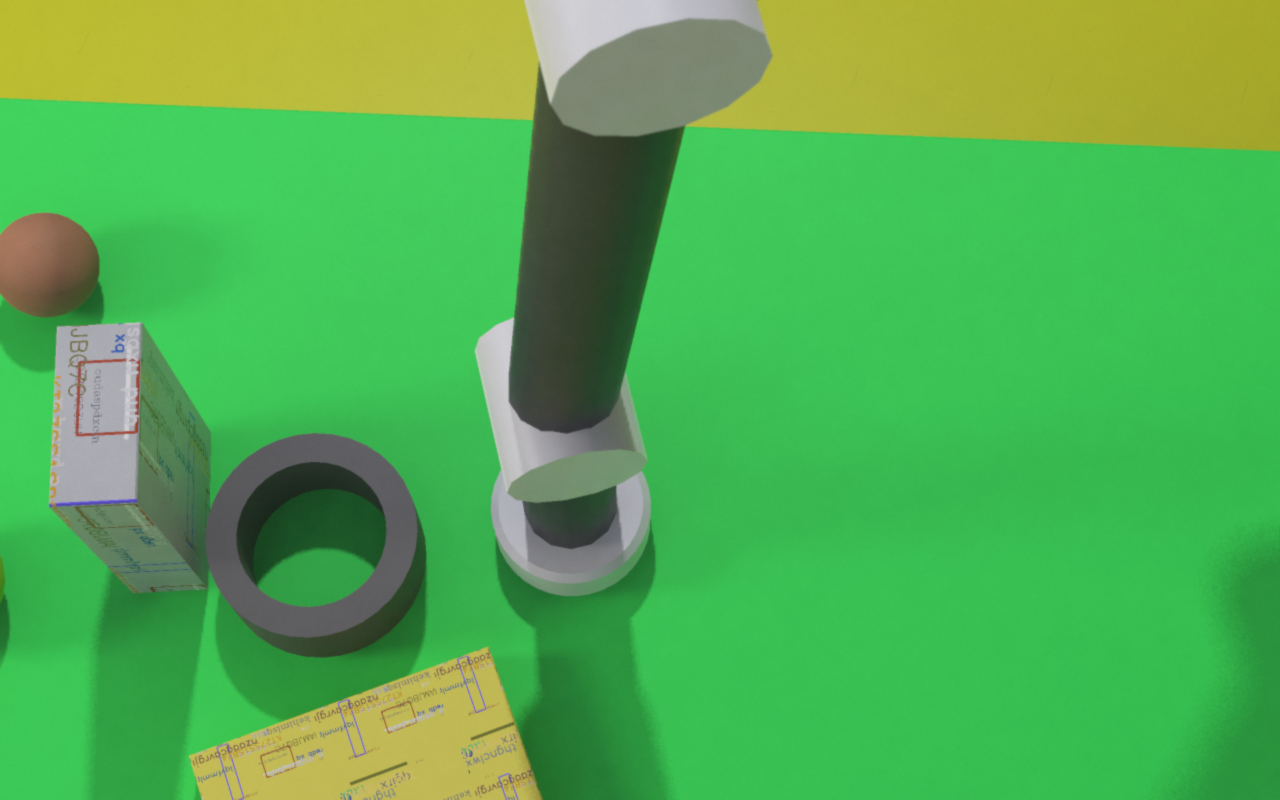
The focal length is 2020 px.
[INFO] the box at (130, 458) z distance from camera: 36 inches
[INFO] closer one (the ball at (47, 265), point (635, 291)): point (635, 291)
[INFO] farthest of point (459, 548) and point (558, 59): point (459, 548)
[INFO] camera-to-point (642, 521) distance: 41 inches
[INFO] real distance the ball at (47, 265) to the box at (130, 458): 8 inches
